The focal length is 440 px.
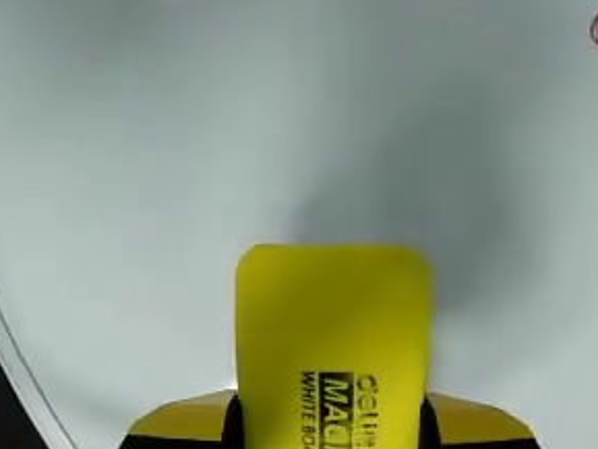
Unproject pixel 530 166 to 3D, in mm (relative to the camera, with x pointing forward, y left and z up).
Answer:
(164, -97, 24)

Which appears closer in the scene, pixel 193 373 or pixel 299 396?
pixel 299 396

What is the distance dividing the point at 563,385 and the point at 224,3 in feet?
0.761

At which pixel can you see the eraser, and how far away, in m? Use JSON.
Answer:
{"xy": [332, 398], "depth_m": 0.093}

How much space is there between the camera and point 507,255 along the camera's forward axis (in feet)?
0.535

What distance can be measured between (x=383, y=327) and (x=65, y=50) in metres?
0.203

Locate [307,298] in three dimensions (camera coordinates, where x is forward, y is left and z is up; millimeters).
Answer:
(97, -2, -17)

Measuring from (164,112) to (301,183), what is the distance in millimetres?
68

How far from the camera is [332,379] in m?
0.094

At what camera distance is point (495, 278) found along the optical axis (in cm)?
16.3

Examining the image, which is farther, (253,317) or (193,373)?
(193,373)

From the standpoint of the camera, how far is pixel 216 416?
86 millimetres

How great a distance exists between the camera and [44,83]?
0.620ft

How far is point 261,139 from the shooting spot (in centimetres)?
17.6

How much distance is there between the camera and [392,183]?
0.556 feet

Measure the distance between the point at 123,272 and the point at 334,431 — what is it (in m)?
0.122

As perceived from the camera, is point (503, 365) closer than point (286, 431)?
No

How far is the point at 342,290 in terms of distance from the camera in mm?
97
